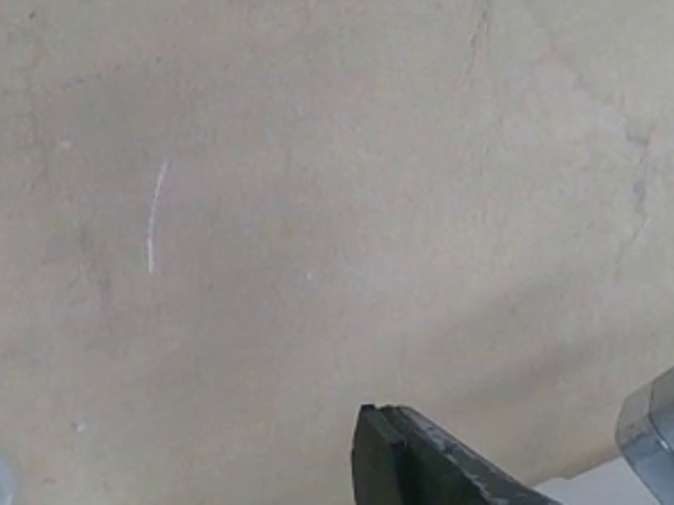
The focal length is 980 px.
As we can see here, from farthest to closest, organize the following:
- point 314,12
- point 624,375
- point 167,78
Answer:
point 624,375, point 314,12, point 167,78

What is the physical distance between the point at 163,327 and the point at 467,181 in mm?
129

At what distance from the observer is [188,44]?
0.32m

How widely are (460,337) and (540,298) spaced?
0.04 m

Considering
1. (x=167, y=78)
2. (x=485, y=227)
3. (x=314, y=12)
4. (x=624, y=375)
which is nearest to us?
(x=167, y=78)

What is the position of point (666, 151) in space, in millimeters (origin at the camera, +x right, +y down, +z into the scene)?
(130, -40, 420)

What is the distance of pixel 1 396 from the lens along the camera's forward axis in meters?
0.29

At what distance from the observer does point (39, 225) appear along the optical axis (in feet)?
0.97

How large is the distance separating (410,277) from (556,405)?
8.1 centimetres

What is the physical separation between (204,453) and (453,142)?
14.5 centimetres

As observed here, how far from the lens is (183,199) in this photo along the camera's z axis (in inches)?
12.59

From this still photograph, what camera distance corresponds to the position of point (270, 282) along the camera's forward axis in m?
0.33

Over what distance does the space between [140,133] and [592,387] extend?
204 mm

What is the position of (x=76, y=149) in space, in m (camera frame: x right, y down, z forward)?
(-0.083, -0.032, 0.302)

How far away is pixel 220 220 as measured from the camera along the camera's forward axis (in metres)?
0.33

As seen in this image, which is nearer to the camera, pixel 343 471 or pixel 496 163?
pixel 343 471

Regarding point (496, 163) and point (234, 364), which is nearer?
point (234, 364)

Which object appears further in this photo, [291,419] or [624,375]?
[624,375]

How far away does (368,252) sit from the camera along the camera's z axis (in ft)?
1.16

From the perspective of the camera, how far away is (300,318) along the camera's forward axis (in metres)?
0.34

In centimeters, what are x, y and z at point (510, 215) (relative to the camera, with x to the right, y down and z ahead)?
(6.3, -1.4, 38.2)

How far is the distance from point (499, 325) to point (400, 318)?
0.140 ft

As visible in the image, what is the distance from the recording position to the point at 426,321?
1.193 feet
